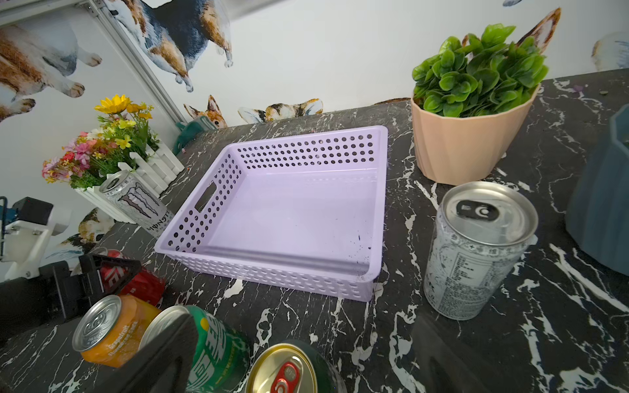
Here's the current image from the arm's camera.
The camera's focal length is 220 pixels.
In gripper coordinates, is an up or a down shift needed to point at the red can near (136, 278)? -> In gripper coordinates, pointing straight at the red can near (136, 278) requires the gripper to move down.
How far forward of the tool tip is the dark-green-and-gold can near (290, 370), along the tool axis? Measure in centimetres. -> Around 2.9 centimetres to go.
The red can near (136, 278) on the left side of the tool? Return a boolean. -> True
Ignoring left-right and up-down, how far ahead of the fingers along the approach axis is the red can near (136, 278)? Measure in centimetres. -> The red can near (136, 278): 19.2 centimetres.
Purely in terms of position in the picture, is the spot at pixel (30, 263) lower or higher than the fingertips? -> In the picture, the spot at pixel (30, 263) appears higher than the fingertips.
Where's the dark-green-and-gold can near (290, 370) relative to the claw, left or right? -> Left, no doubt.
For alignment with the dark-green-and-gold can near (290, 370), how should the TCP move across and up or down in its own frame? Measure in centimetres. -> It's 1.2 centimetres left and 8.9 centimetres down in the gripper's frame.
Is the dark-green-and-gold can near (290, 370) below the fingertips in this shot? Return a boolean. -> True.
